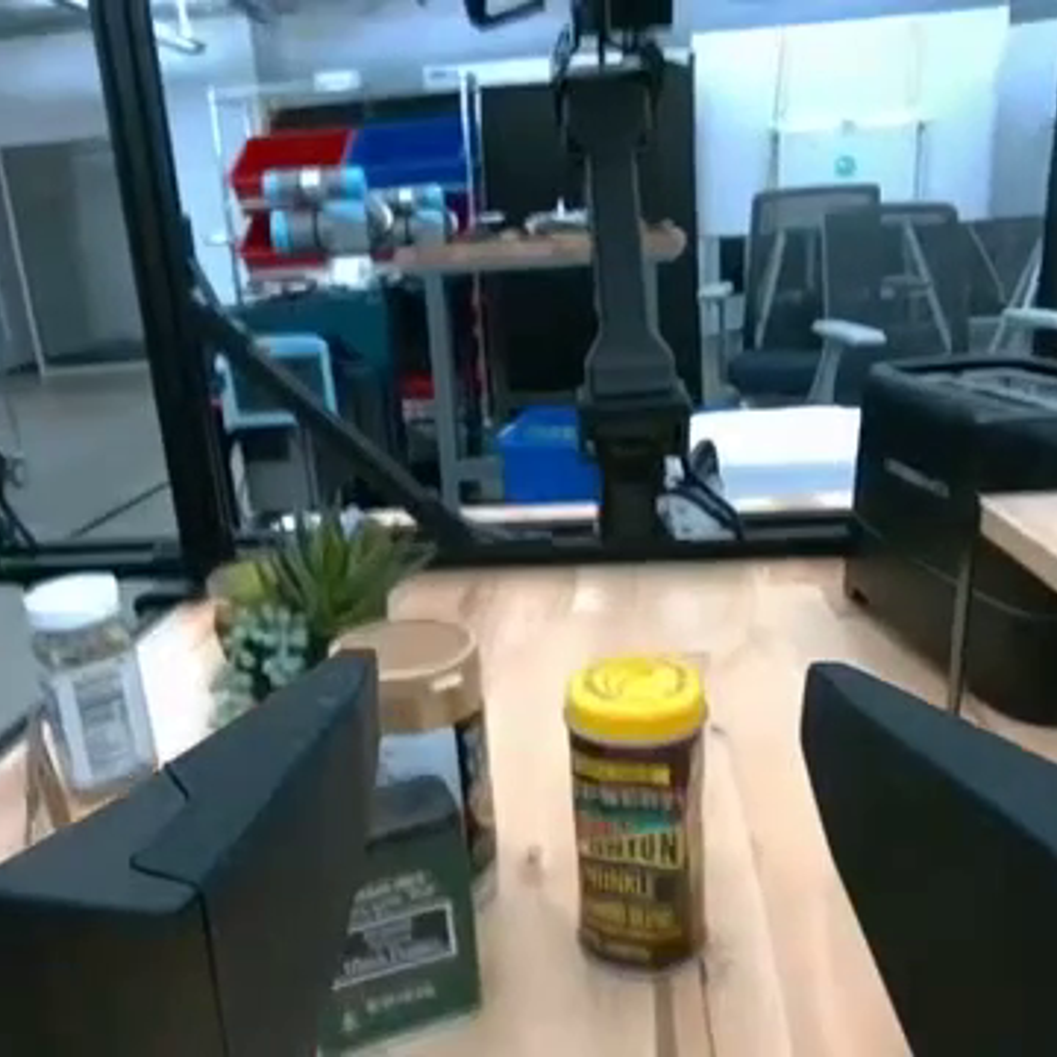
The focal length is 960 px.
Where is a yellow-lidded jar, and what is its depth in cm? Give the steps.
Pixel: (635, 811)
Edges: (635, 653), (635, 964)
Span in pixels = 964 − 653 = 311 px
Real span ≈ 11.2 cm
Distance from the camera = focal length × real span / span in pixels = 960 × 11.2 / 311 = 34.6 cm
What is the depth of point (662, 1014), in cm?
32.7
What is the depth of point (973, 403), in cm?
51.4
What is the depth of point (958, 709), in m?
0.480
